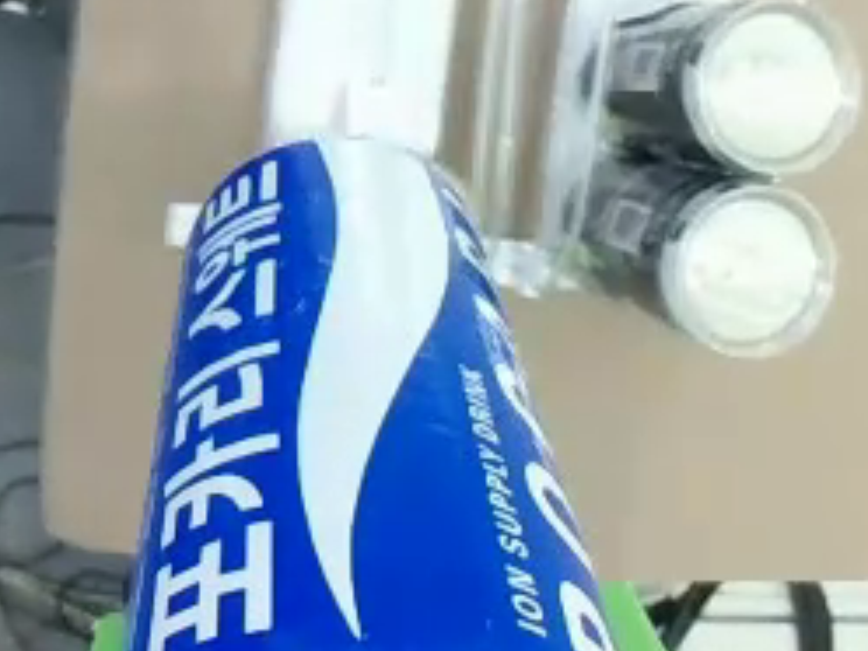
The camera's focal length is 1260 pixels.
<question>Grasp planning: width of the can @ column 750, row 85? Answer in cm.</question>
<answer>Approx. 4.9 centimeters.</answer>
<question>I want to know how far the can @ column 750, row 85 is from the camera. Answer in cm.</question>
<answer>Approx. 36.9 centimeters.</answer>
